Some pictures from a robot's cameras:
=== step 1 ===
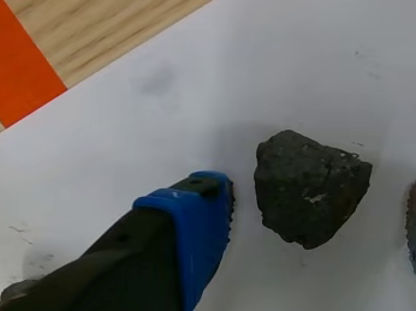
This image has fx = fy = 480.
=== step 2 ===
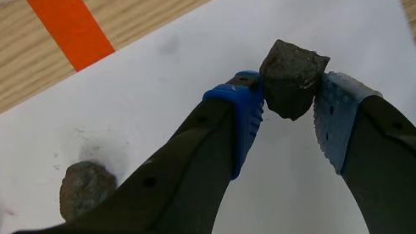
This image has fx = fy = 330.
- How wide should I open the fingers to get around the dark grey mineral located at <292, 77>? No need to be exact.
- approximately 1 in
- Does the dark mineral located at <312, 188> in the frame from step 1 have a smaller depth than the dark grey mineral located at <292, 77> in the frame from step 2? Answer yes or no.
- yes
